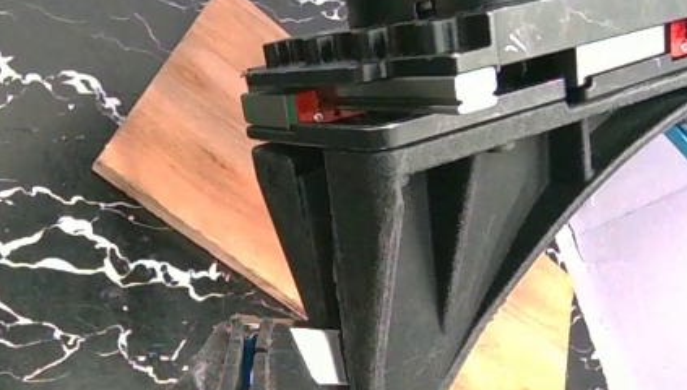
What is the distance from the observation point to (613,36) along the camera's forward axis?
0.504ft

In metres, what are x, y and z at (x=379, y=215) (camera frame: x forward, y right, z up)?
(0.140, 0.007, -0.004)

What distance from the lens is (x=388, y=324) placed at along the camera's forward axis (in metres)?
0.155

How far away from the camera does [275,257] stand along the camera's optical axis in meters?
0.484

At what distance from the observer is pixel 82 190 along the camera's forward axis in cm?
42.5

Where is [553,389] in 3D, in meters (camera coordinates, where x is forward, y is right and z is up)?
(0.618, 0.182, -0.170)

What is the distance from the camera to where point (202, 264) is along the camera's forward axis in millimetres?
457

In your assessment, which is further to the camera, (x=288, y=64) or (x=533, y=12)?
(x=288, y=64)

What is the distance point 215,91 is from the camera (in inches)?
20.35

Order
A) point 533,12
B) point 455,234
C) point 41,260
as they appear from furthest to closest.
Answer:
1. point 41,260
2. point 455,234
3. point 533,12

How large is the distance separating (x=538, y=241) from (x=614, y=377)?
599 mm

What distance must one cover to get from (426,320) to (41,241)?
301 millimetres

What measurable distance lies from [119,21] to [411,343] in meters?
0.417

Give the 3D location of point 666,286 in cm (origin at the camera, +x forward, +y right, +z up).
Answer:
(69.8, 31.0, -9.0)

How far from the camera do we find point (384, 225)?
0.141m

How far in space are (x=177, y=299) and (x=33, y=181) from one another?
0.113m

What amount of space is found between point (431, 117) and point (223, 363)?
6.0 cm

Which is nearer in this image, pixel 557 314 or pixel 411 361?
pixel 411 361

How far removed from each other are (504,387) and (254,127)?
1.525 ft

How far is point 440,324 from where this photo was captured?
167 mm

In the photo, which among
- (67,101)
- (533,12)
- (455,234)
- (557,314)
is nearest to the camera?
(533,12)

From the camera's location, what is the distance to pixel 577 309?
720 millimetres

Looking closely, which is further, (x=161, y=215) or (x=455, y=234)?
(x=161, y=215)
